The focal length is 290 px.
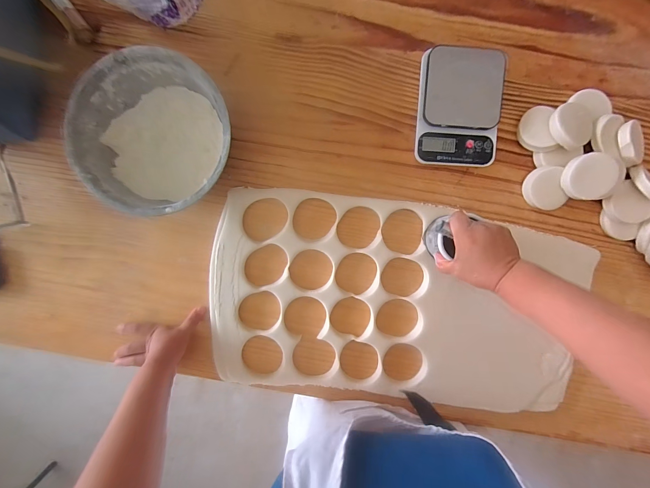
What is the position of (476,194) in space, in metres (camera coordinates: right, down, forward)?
(0.269, -0.087, 0.505)

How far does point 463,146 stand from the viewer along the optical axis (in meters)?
0.476

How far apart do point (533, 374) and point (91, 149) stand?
0.818 meters

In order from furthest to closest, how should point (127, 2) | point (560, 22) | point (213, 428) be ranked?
point (213, 428) → point (560, 22) → point (127, 2)

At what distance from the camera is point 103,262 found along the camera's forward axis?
53.7 cm

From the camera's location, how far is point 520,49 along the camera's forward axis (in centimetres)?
48.0

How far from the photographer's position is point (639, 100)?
0.489m

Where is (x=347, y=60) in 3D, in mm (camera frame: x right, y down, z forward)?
(38, -306, 478)

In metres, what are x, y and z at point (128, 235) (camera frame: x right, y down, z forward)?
(-0.351, -0.016, 0.513)

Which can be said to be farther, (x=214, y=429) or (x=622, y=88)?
(x=214, y=429)

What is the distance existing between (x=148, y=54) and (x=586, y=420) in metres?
0.933

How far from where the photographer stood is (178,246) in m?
0.508

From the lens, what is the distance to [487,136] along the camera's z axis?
1.559 feet

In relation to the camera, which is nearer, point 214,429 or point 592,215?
point 592,215

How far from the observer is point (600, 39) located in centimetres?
48.4

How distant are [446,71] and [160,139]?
1.559ft

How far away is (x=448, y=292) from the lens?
0.491 meters

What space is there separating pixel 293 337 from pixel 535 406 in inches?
17.81

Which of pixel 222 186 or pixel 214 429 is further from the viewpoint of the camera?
pixel 214 429

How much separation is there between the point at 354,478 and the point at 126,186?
0.514m

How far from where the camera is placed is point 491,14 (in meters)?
0.478

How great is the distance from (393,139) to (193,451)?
5.426 ft

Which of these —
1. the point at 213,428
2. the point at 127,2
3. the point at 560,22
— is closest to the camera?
the point at 127,2
